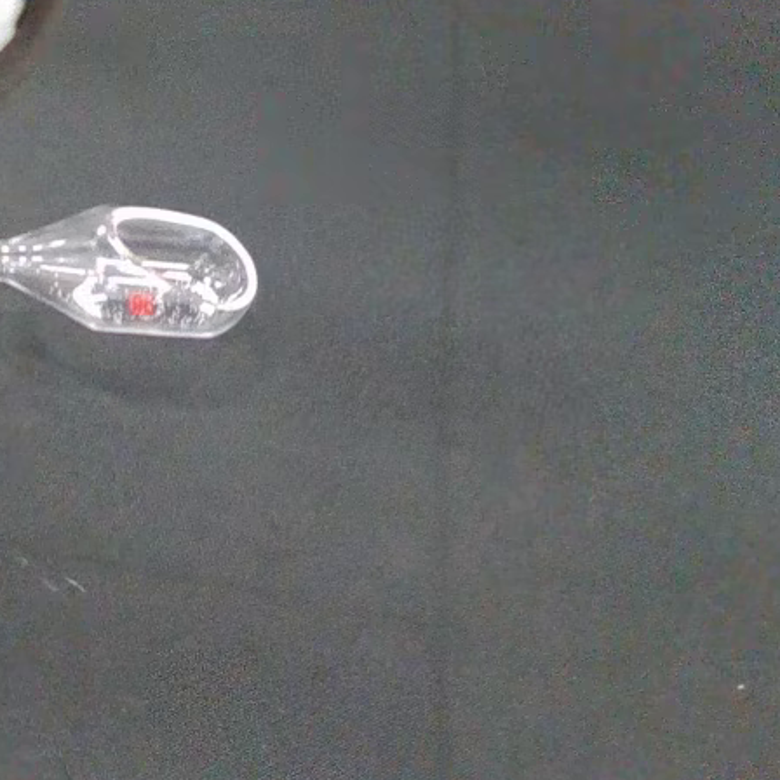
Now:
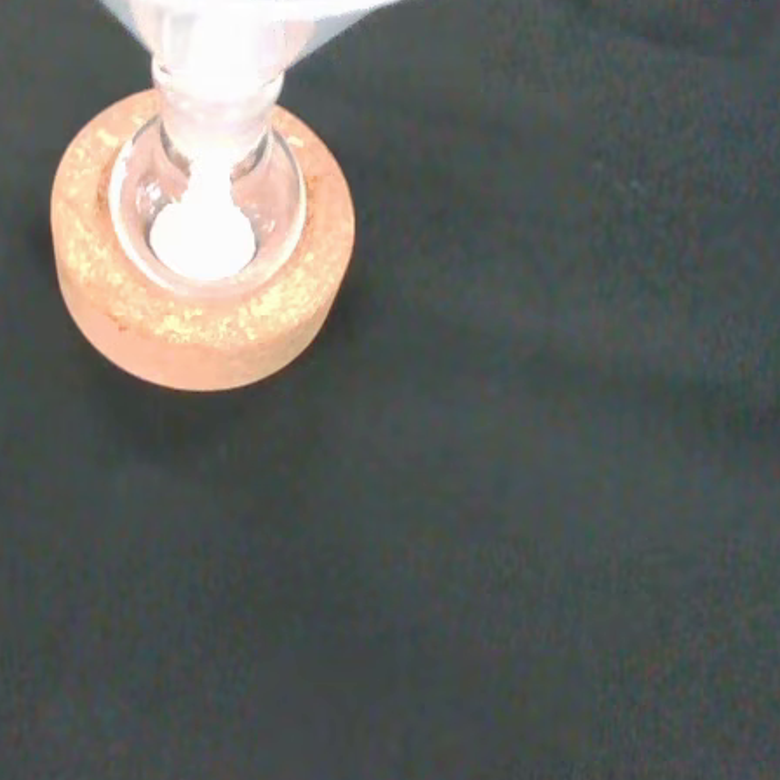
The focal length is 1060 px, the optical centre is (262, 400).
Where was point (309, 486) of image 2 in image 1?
out of view
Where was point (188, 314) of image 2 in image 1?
out of view
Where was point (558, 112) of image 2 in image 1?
out of view
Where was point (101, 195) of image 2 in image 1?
out of view
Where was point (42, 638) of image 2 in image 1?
out of view
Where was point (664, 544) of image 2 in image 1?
out of view
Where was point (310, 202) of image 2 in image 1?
out of view
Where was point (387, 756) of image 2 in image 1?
out of view
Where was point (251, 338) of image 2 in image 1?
out of view
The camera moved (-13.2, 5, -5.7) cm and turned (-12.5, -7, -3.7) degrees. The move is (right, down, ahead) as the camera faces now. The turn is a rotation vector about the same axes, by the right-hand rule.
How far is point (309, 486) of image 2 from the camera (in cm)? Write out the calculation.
Match in image 1: out of view, so can't triangulate
Estimated depth ≈ 28.4 cm
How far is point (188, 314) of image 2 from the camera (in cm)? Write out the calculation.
Match in image 1: out of view, so can't triangulate
Estimated depth ≈ 26.2 cm
